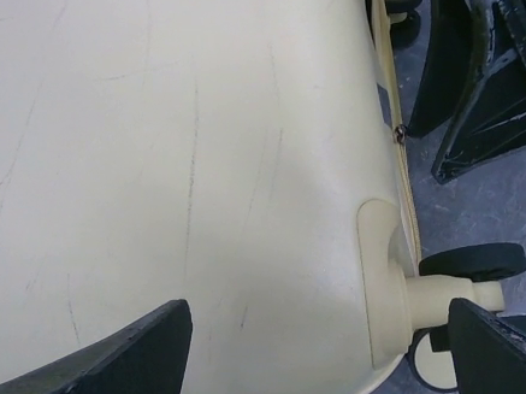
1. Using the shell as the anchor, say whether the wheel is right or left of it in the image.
right
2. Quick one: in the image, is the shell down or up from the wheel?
up
